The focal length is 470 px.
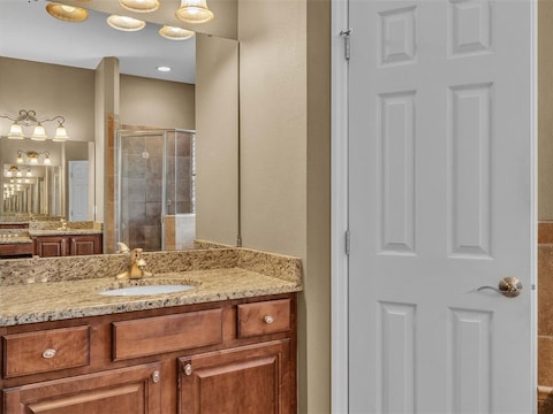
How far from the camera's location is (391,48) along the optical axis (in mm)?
1926

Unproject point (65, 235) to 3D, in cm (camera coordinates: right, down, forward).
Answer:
(-98, 13, 213)

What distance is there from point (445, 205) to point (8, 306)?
1.61 meters

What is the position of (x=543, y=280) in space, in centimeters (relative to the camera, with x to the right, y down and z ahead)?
(92, 25, 166)

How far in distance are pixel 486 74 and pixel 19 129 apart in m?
1.94

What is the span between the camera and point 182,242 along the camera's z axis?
243cm

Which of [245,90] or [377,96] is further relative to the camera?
[245,90]

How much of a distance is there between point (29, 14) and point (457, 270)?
6.85 ft

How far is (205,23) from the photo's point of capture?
244cm

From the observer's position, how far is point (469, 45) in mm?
1770

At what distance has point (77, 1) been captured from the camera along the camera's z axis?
2135 millimetres

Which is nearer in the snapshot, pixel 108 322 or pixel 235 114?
pixel 108 322

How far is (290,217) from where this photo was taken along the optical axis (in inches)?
83.6

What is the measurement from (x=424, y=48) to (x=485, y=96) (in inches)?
11.8

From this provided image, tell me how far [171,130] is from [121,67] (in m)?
0.39

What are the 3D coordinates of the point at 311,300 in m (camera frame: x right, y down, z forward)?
(0.15, 0.41, 2.07)

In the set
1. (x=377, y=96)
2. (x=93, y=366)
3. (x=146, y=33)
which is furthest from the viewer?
(x=146, y=33)

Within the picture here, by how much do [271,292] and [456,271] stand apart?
74 cm

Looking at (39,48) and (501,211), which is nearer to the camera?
(501,211)

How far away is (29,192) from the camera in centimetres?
204

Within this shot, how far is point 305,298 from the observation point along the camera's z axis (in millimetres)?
2076

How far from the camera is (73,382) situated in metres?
1.56

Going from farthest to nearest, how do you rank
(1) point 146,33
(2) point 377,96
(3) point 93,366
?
1. (1) point 146,33
2. (2) point 377,96
3. (3) point 93,366
